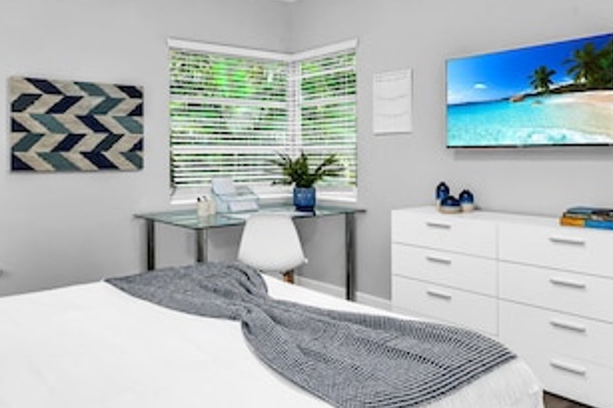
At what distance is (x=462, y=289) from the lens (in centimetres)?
358

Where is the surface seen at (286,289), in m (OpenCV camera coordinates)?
(-0.09, 0.35, 2.57)

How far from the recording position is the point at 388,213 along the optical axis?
4542 mm

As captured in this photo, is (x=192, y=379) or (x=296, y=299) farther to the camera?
(x=296, y=299)

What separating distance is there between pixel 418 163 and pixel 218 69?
179cm

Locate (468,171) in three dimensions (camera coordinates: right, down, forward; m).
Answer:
(1.03, -0.22, 3.98)

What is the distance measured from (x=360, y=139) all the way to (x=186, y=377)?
3.31 metres

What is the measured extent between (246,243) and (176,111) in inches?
50.6

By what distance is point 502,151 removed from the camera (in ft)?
12.4

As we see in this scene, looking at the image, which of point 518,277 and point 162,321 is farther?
point 518,277

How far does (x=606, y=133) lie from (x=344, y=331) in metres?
2.04

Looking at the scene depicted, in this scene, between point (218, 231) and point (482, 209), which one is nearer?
point (482, 209)

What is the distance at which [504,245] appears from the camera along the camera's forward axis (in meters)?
3.36

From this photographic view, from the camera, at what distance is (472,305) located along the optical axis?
11.6ft

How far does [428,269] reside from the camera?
375 centimetres

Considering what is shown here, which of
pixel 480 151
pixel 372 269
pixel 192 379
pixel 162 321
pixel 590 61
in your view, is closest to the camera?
pixel 192 379

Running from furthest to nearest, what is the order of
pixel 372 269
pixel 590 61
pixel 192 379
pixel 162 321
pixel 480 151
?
pixel 372 269 > pixel 480 151 > pixel 590 61 > pixel 162 321 > pixel 192 379

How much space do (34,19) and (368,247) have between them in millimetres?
2876

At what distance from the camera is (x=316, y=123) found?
5.19m

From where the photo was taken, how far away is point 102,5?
406cm

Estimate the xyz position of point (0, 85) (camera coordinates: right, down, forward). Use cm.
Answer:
(-194, -75, 365)

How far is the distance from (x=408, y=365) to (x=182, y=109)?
11.2 ft

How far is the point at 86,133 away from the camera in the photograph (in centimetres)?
403
